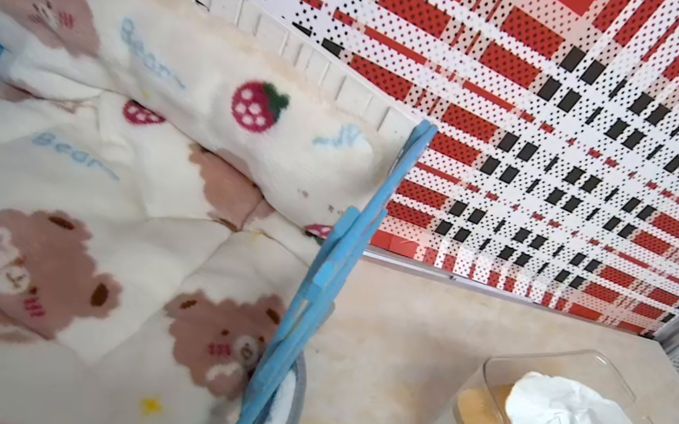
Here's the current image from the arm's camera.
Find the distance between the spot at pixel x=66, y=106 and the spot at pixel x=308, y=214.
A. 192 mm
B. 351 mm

A

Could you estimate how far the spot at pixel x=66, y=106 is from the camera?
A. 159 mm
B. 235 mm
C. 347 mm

C

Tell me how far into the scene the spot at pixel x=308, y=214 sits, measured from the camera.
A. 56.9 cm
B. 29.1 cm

B

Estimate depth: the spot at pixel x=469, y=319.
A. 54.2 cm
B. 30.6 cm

A

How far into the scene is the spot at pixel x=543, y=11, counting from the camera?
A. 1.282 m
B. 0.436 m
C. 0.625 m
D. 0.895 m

B

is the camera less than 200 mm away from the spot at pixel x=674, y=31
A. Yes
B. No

B

